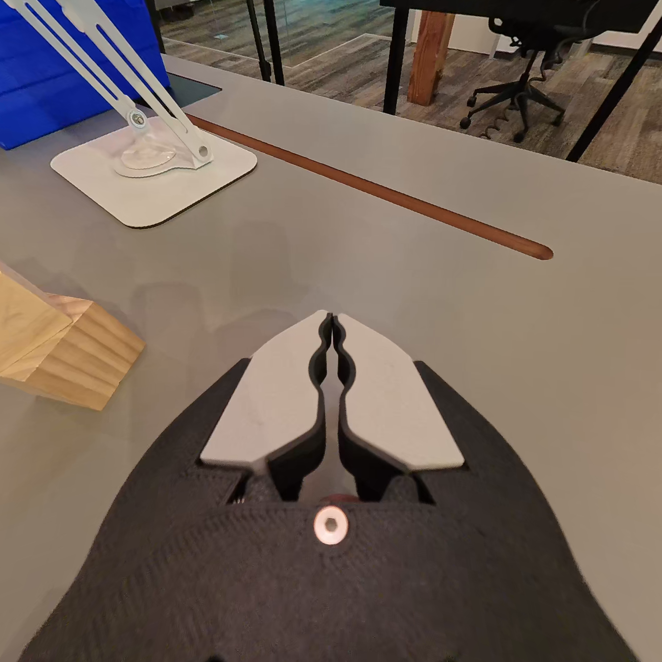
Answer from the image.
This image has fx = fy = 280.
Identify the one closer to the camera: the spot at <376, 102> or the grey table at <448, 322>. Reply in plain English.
Comparing the spot at <376, 102> and the grey table at <448, 322>, the smaller distance from the camera belongs to the grey table at <448, 322>.

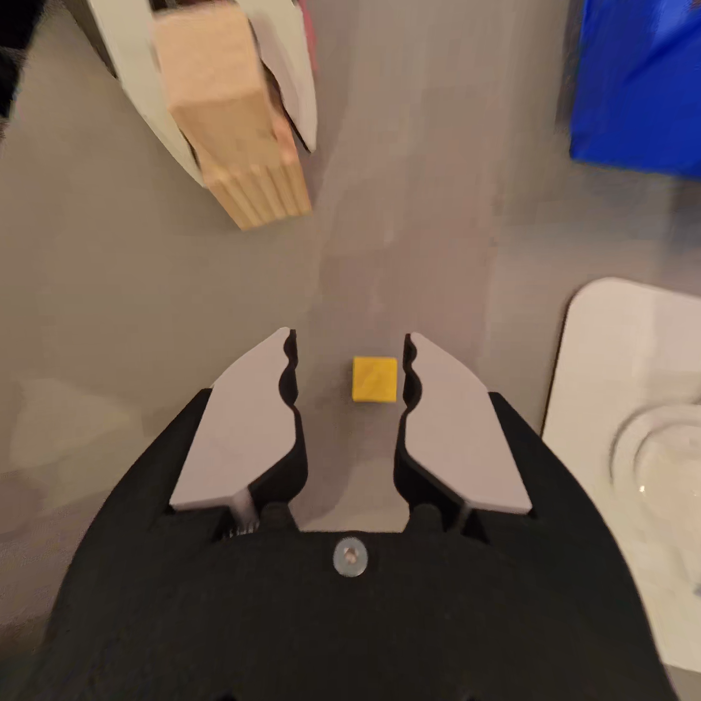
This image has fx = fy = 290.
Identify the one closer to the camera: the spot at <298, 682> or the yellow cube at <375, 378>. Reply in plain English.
Comparing the spot at <298, 682> and the yellow cube at <375, 378>, the smaller distance from the camera belongs to the spot at <298, 682>.

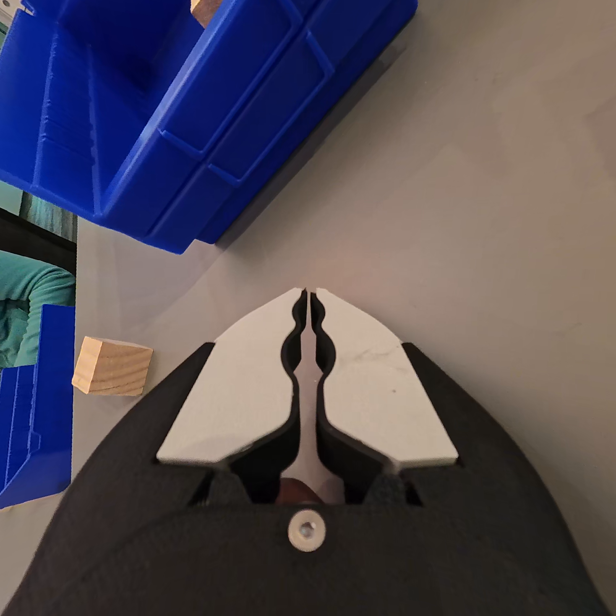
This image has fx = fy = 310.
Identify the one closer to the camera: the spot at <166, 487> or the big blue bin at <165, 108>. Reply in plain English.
Comparing the spot at <166, 487> and the big blue bin at <165, 108>, the smaller distance from the camera belongs to the spot at <166, 487>.

